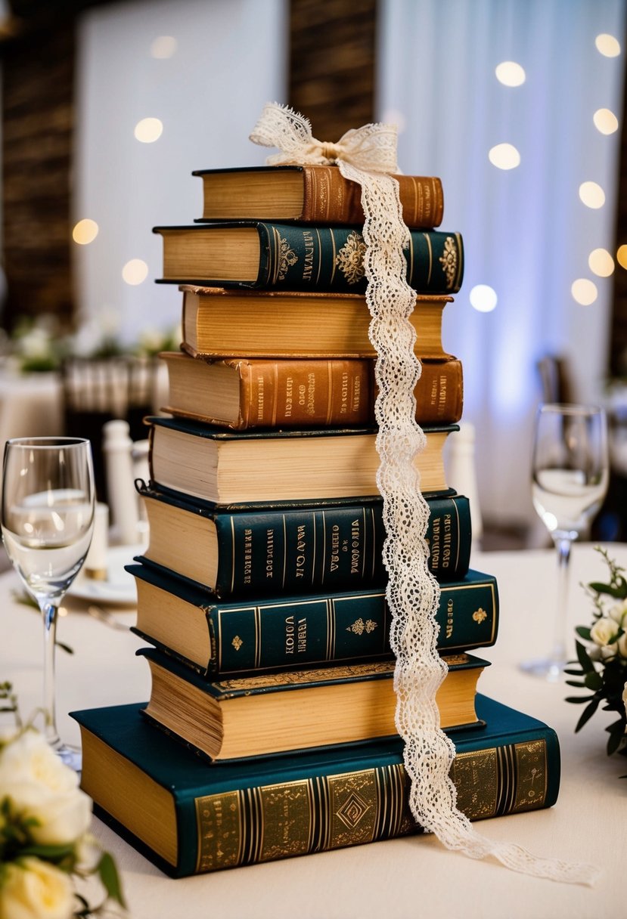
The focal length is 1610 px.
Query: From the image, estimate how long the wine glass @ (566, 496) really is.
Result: 21.7 centimetres
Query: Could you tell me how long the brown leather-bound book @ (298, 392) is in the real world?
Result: 17.2 centimetres
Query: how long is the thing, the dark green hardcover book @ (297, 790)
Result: 26.1 centimetres
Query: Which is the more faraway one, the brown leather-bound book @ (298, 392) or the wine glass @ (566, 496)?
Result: the wine glass
